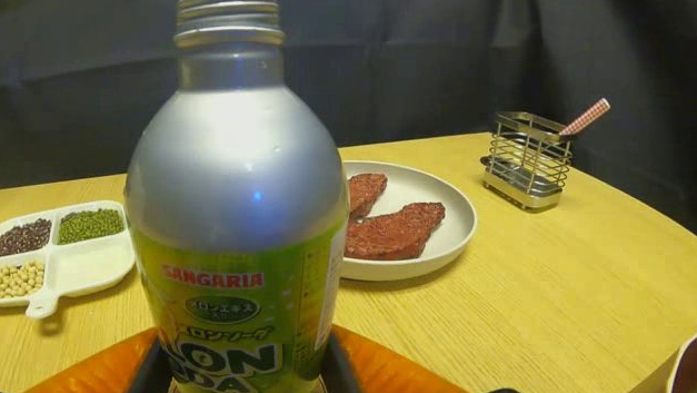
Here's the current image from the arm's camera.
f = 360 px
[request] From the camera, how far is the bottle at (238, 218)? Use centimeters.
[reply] 7.6 cm.
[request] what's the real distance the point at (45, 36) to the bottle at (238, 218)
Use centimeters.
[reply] 56.4 cm.
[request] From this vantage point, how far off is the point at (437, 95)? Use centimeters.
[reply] 76.7 cm.
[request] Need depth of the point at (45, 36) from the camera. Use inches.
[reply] 13.7 in.
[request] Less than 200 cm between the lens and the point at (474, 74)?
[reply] Yep.
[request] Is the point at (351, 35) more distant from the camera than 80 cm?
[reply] Nope.
